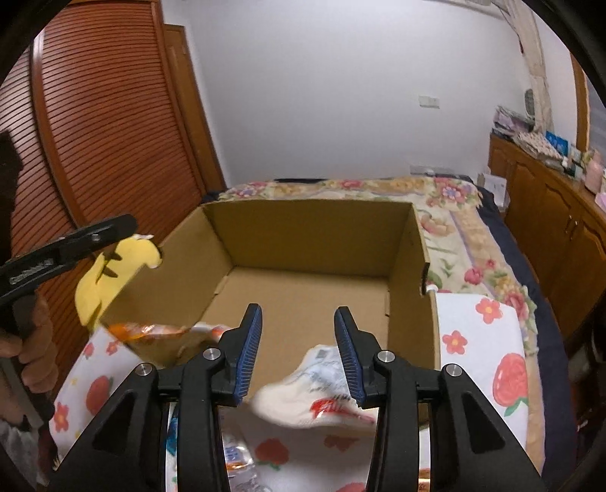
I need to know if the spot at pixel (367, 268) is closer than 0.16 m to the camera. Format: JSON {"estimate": false}
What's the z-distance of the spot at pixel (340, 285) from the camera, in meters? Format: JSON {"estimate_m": 0.330}
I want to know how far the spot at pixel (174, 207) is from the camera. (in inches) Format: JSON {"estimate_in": 39.4}
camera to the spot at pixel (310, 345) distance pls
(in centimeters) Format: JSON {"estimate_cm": 26.5}
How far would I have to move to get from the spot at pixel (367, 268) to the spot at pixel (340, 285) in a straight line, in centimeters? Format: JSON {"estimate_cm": 4.6}
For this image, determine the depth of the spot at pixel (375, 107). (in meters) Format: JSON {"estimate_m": 1.504}
